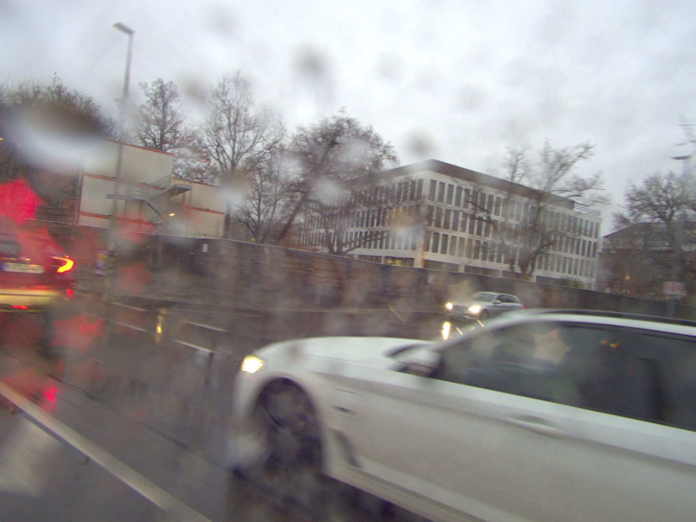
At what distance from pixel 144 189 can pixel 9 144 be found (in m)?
21.9

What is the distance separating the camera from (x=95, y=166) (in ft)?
104

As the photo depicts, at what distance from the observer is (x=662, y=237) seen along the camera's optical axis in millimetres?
56399

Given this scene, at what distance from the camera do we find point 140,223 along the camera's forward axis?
33650mm

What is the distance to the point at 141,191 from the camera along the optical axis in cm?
3360

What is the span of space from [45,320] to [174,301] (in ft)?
24.0

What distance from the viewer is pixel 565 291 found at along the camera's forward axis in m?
33.9

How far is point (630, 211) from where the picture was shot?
57303 mm

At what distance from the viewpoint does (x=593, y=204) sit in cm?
3025

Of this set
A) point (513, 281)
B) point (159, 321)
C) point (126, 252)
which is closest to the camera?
point (159, 321)

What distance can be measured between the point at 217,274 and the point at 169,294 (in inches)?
284

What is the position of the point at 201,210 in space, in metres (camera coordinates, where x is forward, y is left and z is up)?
(48.11, 16.50, 5.45)

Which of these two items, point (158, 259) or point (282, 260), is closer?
point (282, 260)

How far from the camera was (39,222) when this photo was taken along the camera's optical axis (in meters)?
24.4

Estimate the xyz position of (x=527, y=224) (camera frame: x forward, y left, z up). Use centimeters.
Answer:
(3486, -1438, 283)

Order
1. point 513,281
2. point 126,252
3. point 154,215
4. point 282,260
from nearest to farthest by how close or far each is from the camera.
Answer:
point 282,260 → point 126,252 → point 513,281 → point 154,215

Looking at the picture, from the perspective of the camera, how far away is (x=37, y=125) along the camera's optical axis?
1589 inches

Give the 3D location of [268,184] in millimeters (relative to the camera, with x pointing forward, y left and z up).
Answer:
(22690, 4232, 3864)

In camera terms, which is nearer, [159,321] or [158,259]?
[159,321]

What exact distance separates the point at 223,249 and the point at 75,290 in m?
15.0

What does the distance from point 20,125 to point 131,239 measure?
2153 cm

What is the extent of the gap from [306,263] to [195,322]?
39.3ft

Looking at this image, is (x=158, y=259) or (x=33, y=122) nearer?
(x=158, y=259)
